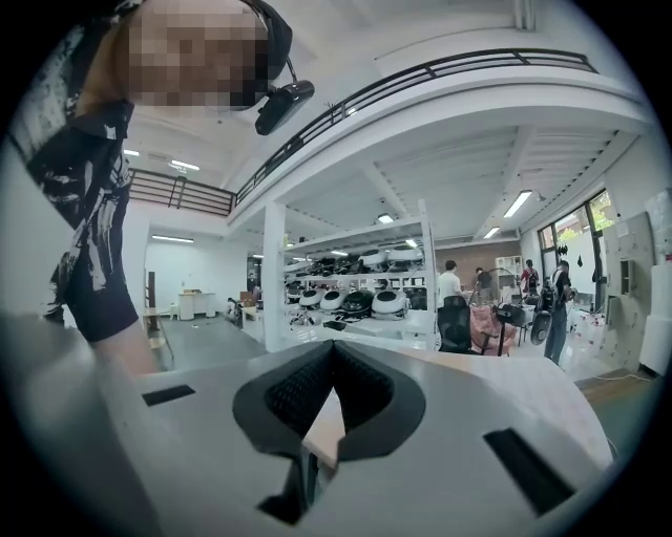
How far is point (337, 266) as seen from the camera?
1626mm

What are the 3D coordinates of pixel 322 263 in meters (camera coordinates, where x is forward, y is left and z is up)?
(1.939, 0.158, 0.021)

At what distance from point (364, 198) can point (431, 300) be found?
2.40 metres

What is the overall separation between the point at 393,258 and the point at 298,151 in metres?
1.86

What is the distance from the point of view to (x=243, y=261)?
5.19 meters

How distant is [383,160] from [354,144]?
660 millimetres

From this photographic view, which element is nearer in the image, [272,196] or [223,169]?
[272,196]

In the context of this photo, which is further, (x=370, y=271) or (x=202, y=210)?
(x=202, y=210)

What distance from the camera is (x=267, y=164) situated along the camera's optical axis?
3.05 metres

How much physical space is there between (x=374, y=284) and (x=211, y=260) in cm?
577.4

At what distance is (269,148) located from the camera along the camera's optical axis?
14.433 feet

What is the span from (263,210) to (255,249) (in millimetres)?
3936

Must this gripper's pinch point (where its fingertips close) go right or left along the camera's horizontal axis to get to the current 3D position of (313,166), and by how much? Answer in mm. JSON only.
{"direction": "left", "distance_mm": 270}

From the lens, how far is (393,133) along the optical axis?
3.793 ft

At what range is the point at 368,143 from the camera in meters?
1.32

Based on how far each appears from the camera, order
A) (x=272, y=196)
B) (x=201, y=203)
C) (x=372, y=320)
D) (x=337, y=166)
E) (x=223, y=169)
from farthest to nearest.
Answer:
(x=223, y=169)
(x=201, y=203)
(x=272, y=196)
(x=337, y=166)
(x=372, y=320)

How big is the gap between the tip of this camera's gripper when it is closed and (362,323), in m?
1.39

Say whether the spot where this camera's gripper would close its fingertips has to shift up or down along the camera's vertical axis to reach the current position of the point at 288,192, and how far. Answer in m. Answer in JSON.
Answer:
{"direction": "up", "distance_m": 1.117}

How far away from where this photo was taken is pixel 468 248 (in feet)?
15.34

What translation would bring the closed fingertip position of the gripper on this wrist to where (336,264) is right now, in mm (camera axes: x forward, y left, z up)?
(1569, -15, 60)

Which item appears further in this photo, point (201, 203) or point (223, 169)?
point (223, 169)

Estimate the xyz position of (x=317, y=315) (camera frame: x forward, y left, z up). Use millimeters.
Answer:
(1724, 203, -556)

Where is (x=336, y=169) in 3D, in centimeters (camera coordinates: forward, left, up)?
(167.9, -0.9, 111.7)

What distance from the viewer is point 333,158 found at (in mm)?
1580

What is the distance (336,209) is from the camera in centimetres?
335.4

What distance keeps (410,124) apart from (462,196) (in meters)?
2.35

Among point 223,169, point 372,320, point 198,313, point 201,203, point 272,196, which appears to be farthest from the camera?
point 223,169
